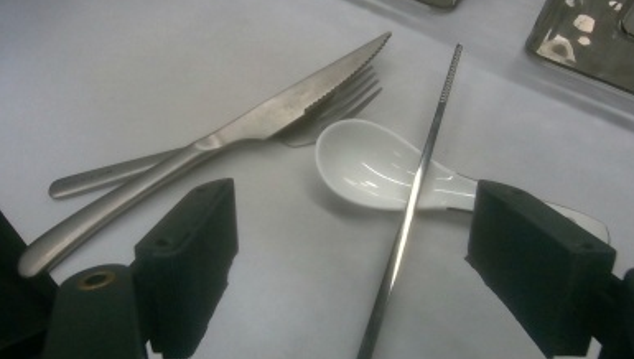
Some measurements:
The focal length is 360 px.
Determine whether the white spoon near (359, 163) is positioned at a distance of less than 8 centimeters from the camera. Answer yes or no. no
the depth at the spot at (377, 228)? It's 17.2 centimeters away.
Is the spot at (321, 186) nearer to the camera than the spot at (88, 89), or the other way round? It looks like the spot at (321, 186) is nearer.
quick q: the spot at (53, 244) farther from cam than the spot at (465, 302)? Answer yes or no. yes
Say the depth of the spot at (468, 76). About 20.7 centimeters.
